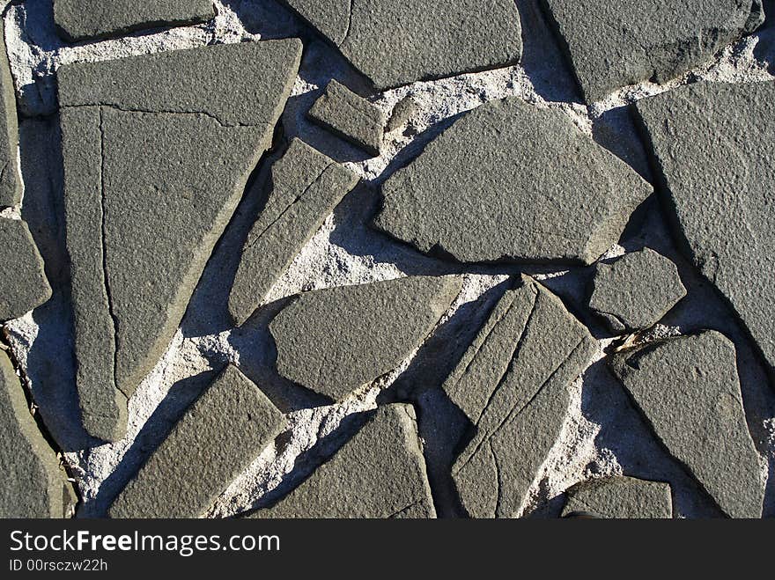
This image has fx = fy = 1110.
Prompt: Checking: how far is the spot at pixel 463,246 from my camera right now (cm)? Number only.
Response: 113

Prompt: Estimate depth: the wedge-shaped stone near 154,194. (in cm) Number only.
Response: 114

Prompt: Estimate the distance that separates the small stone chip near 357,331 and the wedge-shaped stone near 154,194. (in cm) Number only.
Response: 25

